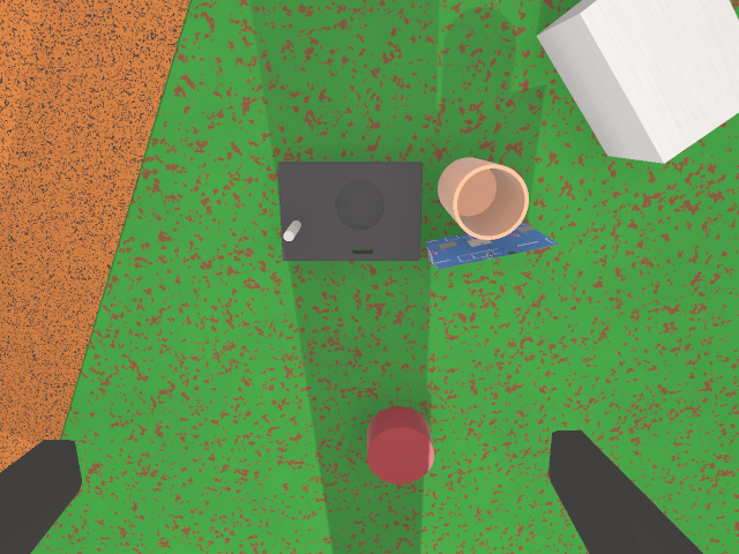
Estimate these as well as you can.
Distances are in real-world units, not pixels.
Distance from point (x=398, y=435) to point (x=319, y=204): 18.9 centimeters
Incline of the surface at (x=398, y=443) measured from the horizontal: 0°
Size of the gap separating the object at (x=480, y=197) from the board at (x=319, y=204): 1.2 centimeters
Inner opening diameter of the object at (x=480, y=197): 4.0 centimeters
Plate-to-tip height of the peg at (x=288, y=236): 3.7 centimeters
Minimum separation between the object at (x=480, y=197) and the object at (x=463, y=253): 1.1 centimeters
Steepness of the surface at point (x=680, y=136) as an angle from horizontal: 0°
